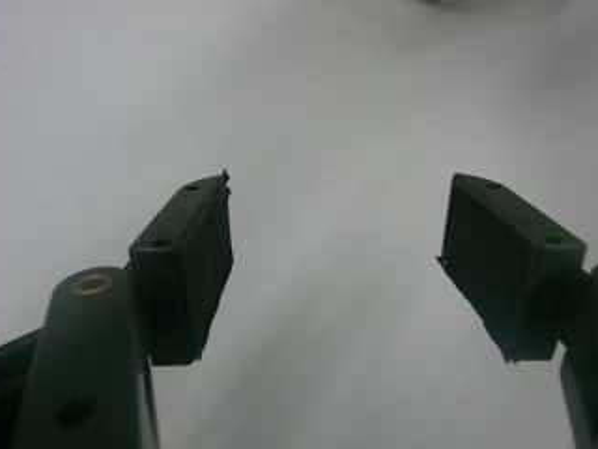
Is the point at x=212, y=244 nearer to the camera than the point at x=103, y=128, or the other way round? the point at x=212, y=244
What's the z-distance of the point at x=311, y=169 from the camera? 195 millimetres
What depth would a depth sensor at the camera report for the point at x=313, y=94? 214 millimetres
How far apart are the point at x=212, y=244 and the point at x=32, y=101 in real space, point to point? 167 millimetres
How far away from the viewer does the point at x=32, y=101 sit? 200 millimetres
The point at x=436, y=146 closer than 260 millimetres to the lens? yes
